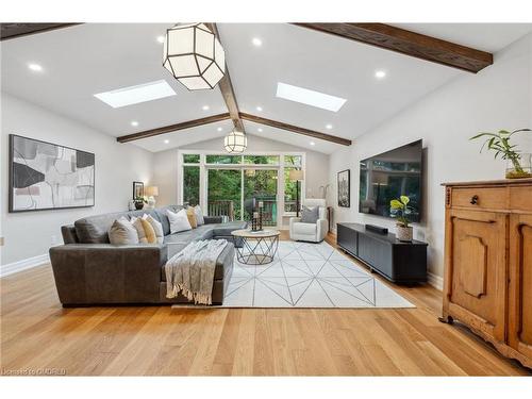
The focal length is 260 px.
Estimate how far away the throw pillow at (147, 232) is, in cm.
334.7
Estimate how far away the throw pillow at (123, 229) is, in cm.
276.6
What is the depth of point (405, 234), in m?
3.391
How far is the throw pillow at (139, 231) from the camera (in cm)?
326.5
